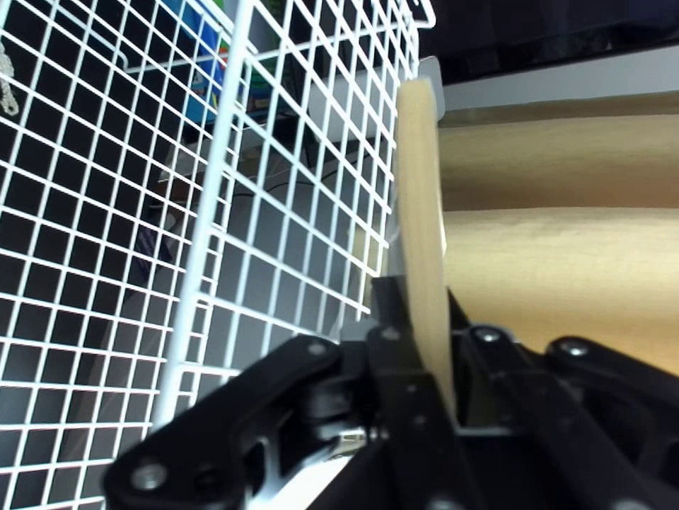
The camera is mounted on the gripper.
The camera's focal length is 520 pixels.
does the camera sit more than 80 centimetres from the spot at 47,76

No.

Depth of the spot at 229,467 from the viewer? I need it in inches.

About 3.4 inches.

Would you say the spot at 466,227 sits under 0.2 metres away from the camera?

No.

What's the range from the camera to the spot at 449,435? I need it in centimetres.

About 8.7 centimetres.

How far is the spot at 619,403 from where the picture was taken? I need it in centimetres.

About 11.0 centimetres.

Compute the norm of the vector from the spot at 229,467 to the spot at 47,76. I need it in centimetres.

About 57.3 centimetres.

